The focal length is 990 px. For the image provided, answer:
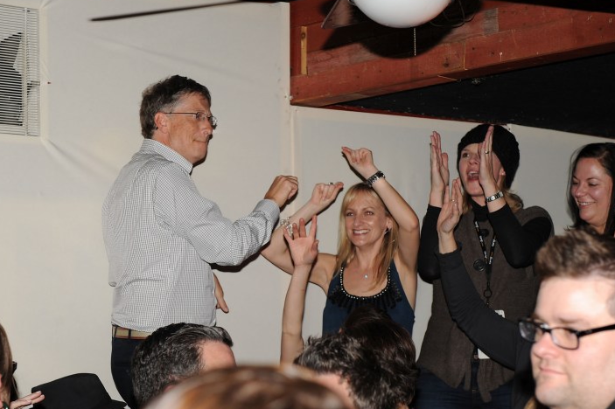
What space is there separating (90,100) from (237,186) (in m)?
0.83

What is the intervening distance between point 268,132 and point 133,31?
2.71 feet

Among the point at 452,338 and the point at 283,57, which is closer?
the point at 452,338

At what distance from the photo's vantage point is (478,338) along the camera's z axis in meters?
3.65

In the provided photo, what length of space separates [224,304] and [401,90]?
4.39 feet

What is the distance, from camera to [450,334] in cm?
421

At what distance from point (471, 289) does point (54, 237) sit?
1.79 meters

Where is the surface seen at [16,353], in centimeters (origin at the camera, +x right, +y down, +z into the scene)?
(-122, 63, 411)

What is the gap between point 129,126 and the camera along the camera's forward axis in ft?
14.7

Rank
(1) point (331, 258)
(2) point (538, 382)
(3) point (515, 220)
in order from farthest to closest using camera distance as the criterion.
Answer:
(1) point (331, 258) → (3) point (515, 220) → (2) point (538, 382)

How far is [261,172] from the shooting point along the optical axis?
4.85m

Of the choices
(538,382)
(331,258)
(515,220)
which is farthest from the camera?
(331,258)

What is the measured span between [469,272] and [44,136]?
1.93 meters

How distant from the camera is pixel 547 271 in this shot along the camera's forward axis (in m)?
1.89

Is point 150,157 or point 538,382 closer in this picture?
point 538,382

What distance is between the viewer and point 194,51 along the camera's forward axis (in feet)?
15.4

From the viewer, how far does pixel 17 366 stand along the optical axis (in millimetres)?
4090

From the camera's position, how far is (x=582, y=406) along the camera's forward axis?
5.86ft

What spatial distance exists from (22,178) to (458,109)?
7.93 ft

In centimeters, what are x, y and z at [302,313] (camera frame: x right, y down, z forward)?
(-3, 52, 470)

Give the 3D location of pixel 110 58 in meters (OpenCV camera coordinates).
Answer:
(-0.89, -0.66, 4.46)

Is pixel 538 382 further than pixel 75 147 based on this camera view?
No

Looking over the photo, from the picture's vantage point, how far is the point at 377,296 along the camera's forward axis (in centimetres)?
448
